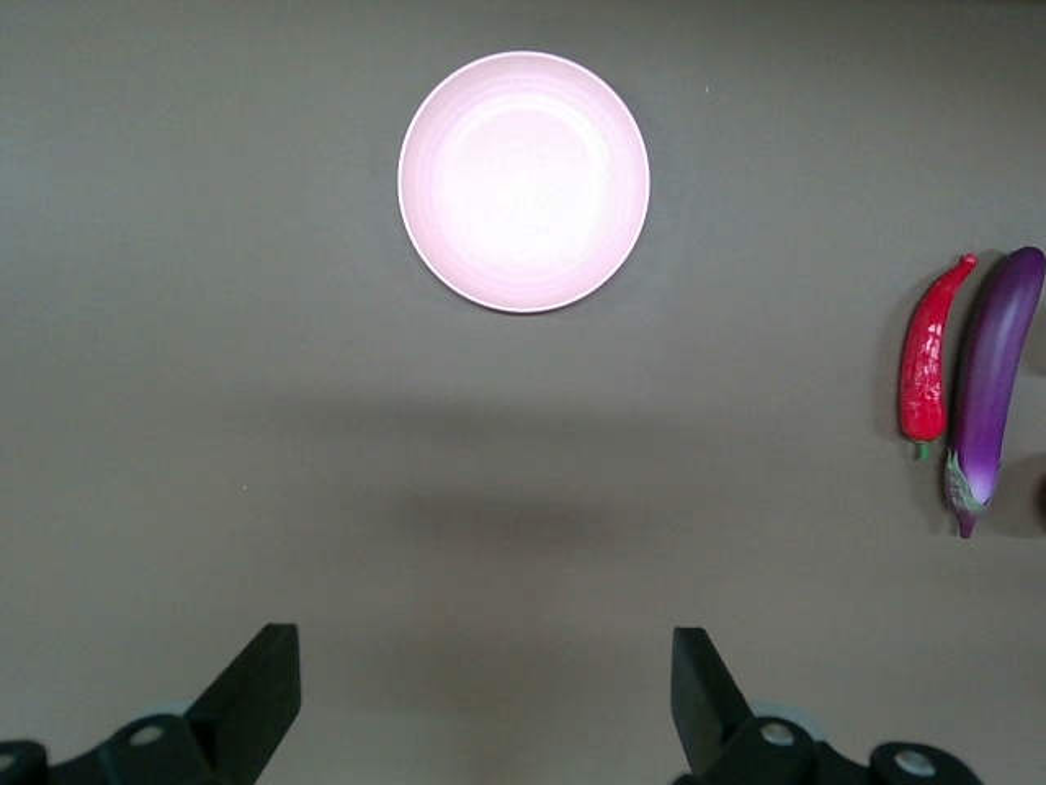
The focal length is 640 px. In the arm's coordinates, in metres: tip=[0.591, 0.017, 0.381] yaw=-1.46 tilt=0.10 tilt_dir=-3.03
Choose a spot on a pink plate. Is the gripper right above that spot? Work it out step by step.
Pink plate: at (525, 170)
Going straight down, the gripper lands at: (515, 388)
Error right in the picture ≈ 0.012 m
Error up in the picture ≈ 0.179 m
Picture right, in the arm's axes = (cos(yaw), sin(yaw)) = (cos(-1.46), sin(-1.46)) = (0.111, -0.994)
Picture up, in the arm's axes = (-sin(yaw), cos(yaw)) = (0.994, 0.111)
Move = error right × picture right + error up × picture up = 0.012 × (0.111, -0.994) + 0.179 × (0.994, 0.111) = (0.179, 0.008) m
New position = tip + move = (0.591, 0.017) + (0.179, 0.008) = (0.770, 0.025) m
Distance to move = √(0.179² + 0.008²) = 0.179 m
Lined up (within 0.02 m)? 0.179 ≥ 0.02, so no
